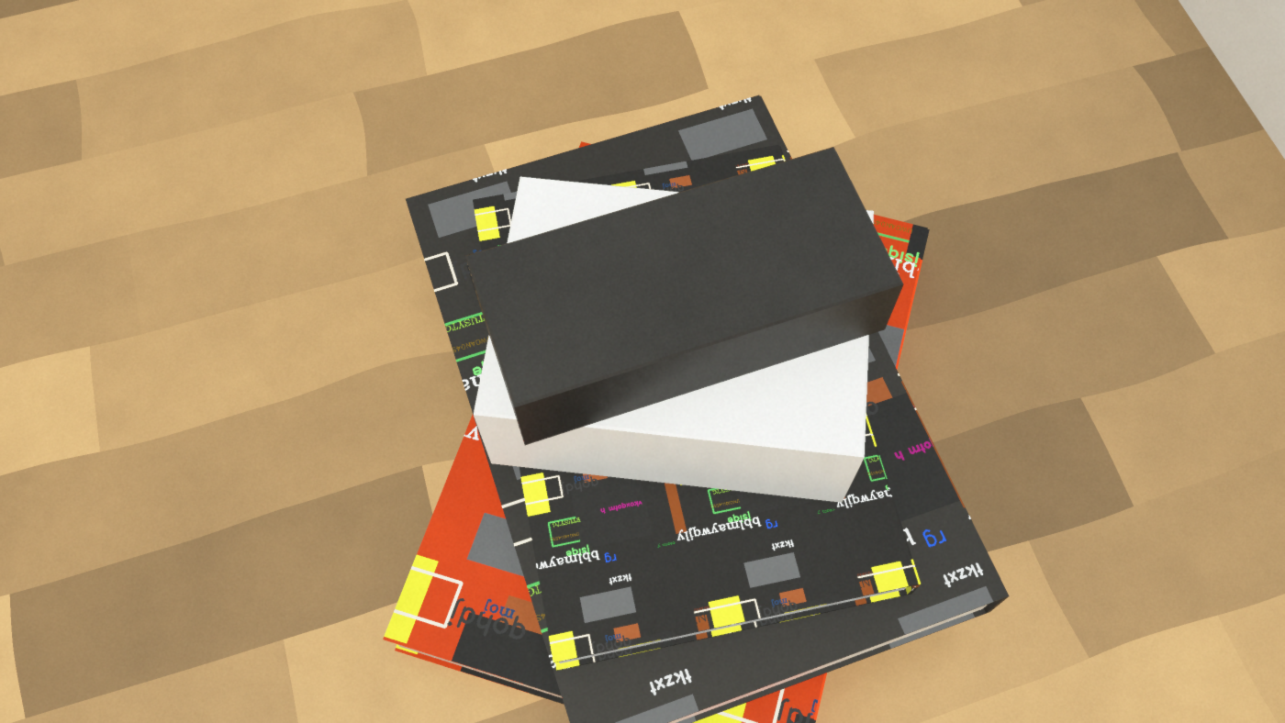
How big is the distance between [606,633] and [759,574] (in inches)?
2.30

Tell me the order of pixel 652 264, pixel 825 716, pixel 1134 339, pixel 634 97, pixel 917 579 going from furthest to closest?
pixel 634 97 → pixel 1134 339 → pixel 825 716 → pixel 917 579 → pixel 652 264

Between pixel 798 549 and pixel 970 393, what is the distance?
0.144 meters

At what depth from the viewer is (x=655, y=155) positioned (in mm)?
500

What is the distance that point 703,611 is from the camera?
0.398 meters

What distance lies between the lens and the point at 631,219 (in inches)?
14.55

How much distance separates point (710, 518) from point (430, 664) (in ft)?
0.444

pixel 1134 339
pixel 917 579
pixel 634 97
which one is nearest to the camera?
pixel 917 579

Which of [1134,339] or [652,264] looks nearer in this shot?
[652,264]

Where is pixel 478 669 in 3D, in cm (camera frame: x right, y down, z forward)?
(-6.3, 11.8, 43.2)

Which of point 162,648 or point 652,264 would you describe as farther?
point 162,648

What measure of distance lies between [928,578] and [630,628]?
113 millimetres

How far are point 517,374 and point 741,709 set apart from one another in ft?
0.551

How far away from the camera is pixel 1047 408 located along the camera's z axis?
1.647 ft

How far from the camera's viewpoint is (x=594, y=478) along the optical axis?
0.419 m

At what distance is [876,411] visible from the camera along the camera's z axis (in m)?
0.447

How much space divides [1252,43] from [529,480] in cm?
42.1

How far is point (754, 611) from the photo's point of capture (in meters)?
0.398

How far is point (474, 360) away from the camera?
18.03 inches

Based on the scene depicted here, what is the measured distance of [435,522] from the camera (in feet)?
1.500

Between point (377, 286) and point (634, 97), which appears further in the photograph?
point (634, 97)

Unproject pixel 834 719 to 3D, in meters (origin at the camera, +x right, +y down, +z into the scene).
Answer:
(0.076, 0.142, 0.446)

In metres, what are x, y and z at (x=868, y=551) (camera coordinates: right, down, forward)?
(0.081, 0.069, 0.407)
